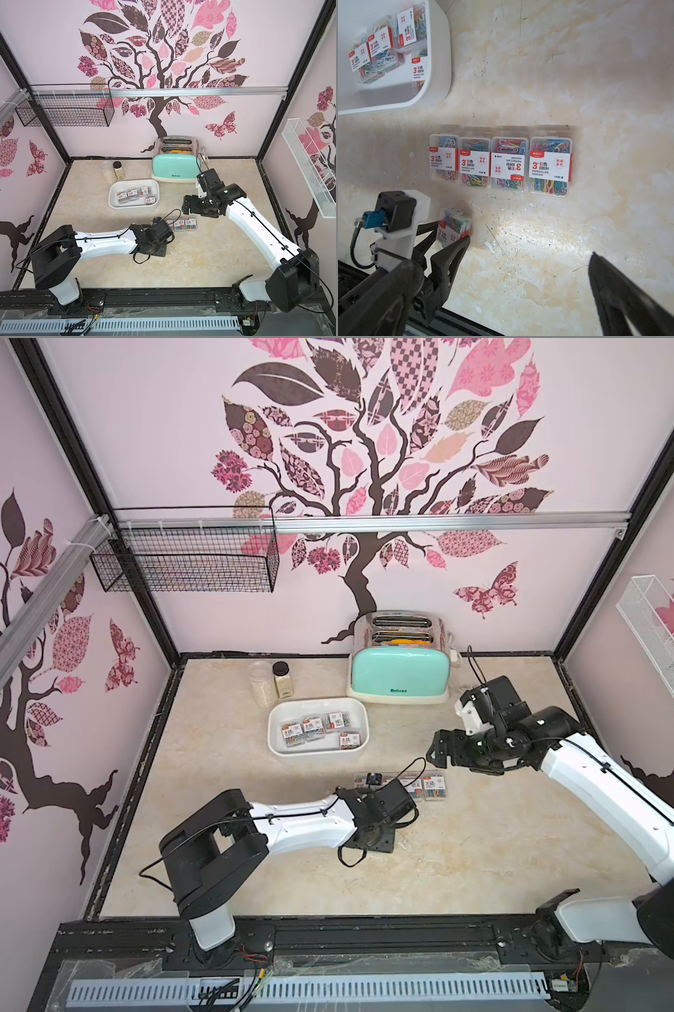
### Depth to the point at (x=429, y=232), please. Use cm. A rough figure will do. Don't use digits.
thirty-four centimetres

### Give me the direct distance from the point at (x=469, y=142) to the point at (x=412, y=122). Use cm. A rough figure will do. Don't use digits.
fourteen centimetres

### The point at (x=395, y=184) and the point at (x=573, y=147): which one is nearer to the camera?
the point at (x=573, y=147)

### Please tell me the depth of the point at (x=537, y=66) as seen from the camera. Use cm. A rough figure will do. Don't use digits.
twenty-five centimetres

### How far from the camera would you say the point at (x=469, y=142) is (cm)? A rough figure will do. Don't use digits.
twenty-seven centimetres

### Need the farther of the point at (x=485, y=42) and the point at (x=412, y=122) from the camera.
the point at (x=412, y=122)

### What's the 3D distance the point at (x=429, y=232) to the point at (x=485, y=42) (cm)? A rough figure will do. Don't use digits.
thirty-one centimetres

